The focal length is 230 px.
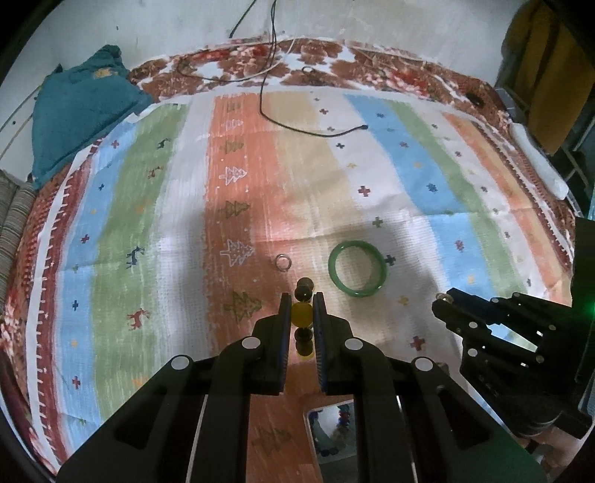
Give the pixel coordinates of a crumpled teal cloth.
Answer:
(78,108)

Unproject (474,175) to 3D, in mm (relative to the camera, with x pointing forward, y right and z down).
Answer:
(406, 407, -165)

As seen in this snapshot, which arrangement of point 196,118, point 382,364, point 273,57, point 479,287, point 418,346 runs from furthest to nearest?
point 273,57, point 196,118, point 479,287, point 418,346, point 382,364

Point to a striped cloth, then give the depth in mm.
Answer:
(238, 156), 342 mm

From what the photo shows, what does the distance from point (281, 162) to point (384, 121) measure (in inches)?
11.37

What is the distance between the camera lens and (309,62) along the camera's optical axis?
1.781ft

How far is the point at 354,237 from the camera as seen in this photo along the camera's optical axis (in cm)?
29.3

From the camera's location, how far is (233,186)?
31.3 centimetres

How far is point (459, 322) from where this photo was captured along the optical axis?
0.437ft

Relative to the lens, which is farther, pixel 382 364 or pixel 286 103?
pixel 286 103

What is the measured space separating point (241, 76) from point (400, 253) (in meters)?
0.594

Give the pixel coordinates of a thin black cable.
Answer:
[309, 132]

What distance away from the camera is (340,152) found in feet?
1.208

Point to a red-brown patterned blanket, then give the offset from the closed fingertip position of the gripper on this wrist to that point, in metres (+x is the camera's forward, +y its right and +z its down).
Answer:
(372, 63), offset (0.449, 0.247, -0.666)

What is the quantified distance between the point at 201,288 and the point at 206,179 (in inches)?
6.65

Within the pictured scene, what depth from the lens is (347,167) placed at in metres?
0.352

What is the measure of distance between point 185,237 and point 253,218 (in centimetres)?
9.3

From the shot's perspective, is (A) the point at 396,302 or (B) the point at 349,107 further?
(B) the point at 349,107

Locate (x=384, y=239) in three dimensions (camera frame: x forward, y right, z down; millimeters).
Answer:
(296, 113, -7)

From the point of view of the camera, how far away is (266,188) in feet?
1.042

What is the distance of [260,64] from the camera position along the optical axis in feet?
1.692
